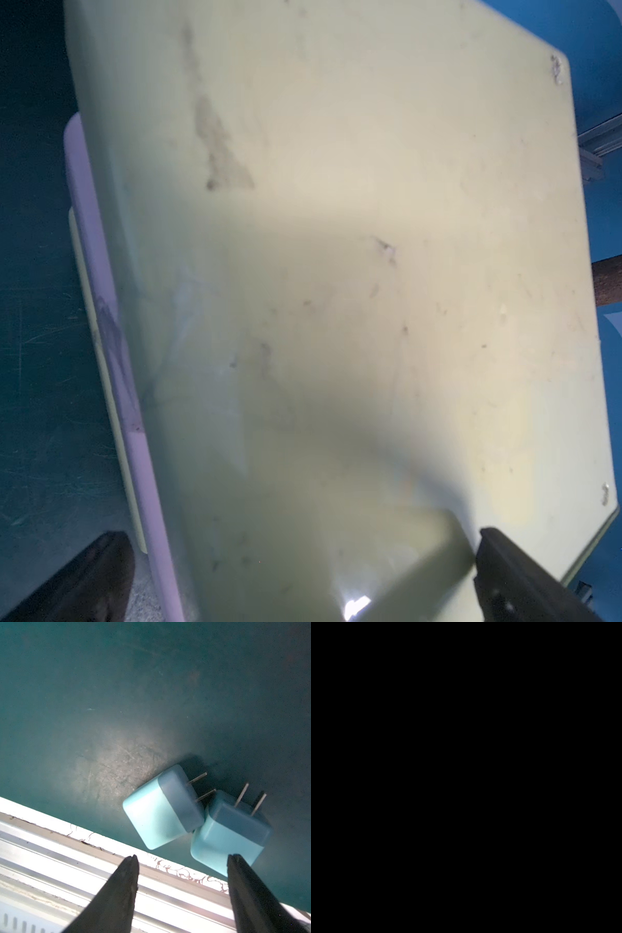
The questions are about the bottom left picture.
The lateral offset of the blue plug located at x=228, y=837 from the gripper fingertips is 2.9 centimetres to the right.
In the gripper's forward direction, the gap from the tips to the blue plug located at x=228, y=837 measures 2.6 centimetres.
